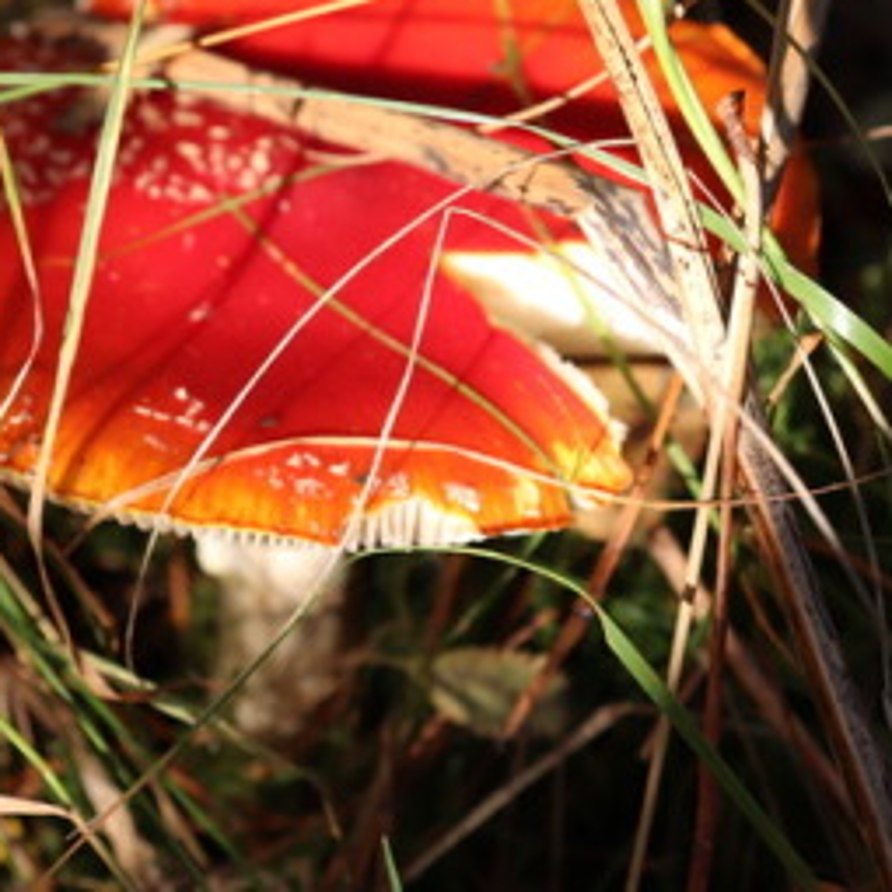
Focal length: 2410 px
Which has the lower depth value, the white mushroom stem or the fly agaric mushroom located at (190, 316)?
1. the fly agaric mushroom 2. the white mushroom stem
1. the fly agaric mushroom
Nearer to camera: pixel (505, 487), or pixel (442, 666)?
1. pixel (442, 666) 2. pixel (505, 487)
2. pixel (505, 487)
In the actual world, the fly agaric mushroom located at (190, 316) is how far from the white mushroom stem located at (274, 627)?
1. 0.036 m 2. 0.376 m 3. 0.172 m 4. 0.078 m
4. 0.078 m
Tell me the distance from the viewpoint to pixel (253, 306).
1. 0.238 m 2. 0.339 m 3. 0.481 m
2. 0.339 m
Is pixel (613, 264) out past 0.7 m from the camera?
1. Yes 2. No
2. No
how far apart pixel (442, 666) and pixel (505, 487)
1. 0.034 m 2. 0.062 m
2. 0.062 m
